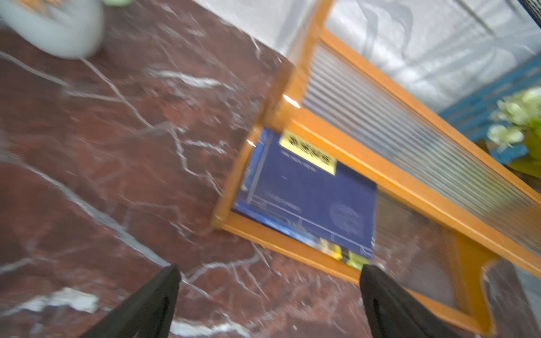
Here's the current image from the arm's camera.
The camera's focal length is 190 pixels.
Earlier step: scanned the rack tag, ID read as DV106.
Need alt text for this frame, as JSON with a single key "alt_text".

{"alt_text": "Wrist camera view of a wooden rack holding a dark blue item with a yellow label, on a reddish-brown marbled surface"}

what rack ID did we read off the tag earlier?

The rack tag ID was DV106.

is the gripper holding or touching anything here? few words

Nothing, it looks empty

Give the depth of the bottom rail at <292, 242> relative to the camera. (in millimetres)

~239 millimeters

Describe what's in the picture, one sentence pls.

Two dark gripper fingers show at the bottom edge, with a wooden frame with a ribbed panel holding a flat dark blue item on a veined reddish-brown surface, and pale flowers off to the right.

